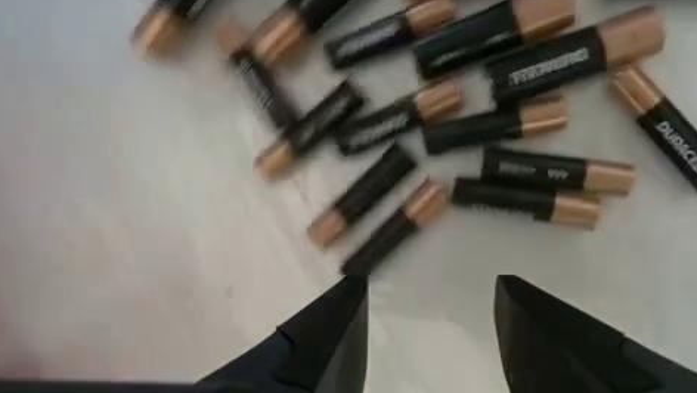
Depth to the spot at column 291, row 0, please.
15.6 centimetres

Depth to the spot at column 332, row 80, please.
16.4 centimetres

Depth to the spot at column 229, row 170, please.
17.5 centimetres

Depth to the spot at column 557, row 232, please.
14.5 centimetres

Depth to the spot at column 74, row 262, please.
19.4 centimetres

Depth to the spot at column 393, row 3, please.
15.8 centimetres

